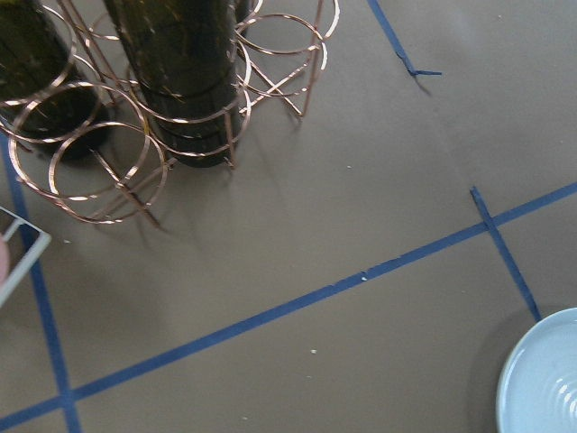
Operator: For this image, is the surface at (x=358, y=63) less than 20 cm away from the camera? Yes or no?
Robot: No.
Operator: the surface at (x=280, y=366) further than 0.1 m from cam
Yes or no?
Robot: Yes.
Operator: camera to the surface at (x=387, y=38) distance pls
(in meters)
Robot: 0.454 m.
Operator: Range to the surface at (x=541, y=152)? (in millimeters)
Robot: 434 mm.
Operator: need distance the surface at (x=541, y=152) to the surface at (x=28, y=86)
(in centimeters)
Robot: 46.8 cm.
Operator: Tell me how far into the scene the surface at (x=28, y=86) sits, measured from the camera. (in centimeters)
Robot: 29.7 cm.
